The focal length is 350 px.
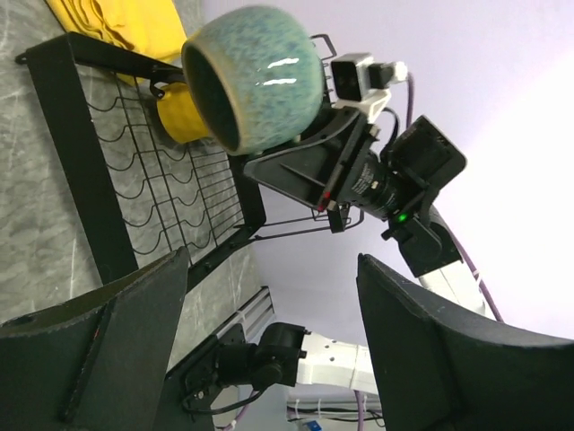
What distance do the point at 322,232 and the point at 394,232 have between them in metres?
0.417

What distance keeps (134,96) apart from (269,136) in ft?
0.958

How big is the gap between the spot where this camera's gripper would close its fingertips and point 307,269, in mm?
686

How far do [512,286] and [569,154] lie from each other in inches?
11.01

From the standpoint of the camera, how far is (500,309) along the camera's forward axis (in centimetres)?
73.3

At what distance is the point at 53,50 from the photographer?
0.308 m

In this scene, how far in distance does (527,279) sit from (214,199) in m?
0.649

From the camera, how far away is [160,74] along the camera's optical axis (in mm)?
466

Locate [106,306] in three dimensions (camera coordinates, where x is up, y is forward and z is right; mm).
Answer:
(-22, 86, -44)

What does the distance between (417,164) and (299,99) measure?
176 millimetres

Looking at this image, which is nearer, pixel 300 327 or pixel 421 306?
pixel 421 306

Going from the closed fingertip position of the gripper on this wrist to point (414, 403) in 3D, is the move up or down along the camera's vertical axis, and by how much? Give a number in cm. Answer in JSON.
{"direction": "down", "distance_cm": 2.7}

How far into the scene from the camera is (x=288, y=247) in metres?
0.830

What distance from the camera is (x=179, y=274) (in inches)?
5.50

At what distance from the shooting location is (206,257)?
544mm

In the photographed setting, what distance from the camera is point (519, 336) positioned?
0.210ft

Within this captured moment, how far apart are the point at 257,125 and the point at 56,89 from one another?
202mm

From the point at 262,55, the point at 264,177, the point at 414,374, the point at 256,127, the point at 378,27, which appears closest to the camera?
the point at 414,374

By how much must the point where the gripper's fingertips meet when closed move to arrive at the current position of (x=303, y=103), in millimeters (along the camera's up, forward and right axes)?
(103, 113, 19)

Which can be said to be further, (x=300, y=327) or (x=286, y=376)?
(x=300, y=327)

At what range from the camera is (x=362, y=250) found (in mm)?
786

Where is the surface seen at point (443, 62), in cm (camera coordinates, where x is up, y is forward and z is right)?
(31.2, 69.9, 31.7)

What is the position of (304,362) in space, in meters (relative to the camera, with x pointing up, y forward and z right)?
(-0.206, 0.498, 0.027)

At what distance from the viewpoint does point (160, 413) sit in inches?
16.95

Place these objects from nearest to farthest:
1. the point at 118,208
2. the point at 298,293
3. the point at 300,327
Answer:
the point at 118,208 < the point at 300,327 < the point at 298,293

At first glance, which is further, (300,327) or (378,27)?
(378,27)

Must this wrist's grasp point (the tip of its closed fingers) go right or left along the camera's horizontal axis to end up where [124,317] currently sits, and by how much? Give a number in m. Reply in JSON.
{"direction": "left", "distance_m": 0.037}
